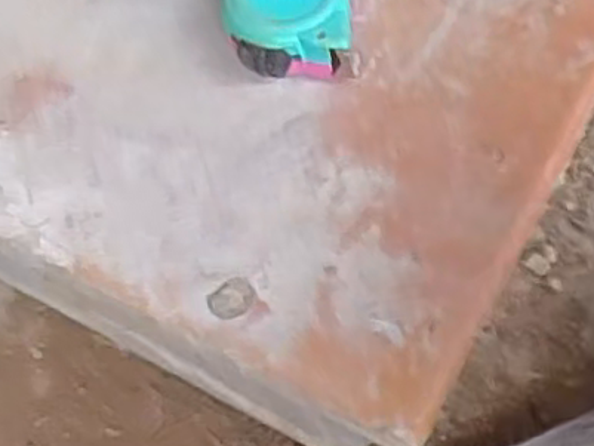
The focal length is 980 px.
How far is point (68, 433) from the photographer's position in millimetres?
636

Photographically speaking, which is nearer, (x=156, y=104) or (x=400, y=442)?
(x=400, y=442)

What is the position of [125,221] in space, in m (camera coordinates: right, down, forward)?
(-0.092, -0.001, 0.540)

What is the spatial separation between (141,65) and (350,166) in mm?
148

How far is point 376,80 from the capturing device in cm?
58.0

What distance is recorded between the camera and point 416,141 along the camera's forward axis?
0.55 meters

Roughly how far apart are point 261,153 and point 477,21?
0.523 feet

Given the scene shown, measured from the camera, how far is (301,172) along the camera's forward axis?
1.786 ft

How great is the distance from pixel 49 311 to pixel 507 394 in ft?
1.00

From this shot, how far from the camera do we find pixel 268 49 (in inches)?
21.96

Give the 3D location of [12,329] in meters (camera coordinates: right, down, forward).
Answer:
(-0.187, 0.070, 0.673)

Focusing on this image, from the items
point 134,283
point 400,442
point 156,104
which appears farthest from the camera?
point 156,104

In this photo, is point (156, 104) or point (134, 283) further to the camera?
point (156, 104)

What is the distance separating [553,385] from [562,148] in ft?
0.52

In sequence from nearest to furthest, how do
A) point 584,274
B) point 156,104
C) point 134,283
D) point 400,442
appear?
point 400,442, point 134,283, point 156,104, point 584,274

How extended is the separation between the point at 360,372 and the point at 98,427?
223 mm

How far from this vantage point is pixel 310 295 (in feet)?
1.66

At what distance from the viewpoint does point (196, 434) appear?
62.5 cm

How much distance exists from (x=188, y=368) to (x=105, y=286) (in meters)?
0.10

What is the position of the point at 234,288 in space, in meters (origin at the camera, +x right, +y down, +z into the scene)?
(-0.032, 0.034, 0.515)

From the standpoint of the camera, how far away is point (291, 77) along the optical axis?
0.57 metres

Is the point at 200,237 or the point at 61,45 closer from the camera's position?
the point at 200,237

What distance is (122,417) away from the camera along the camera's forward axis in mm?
638
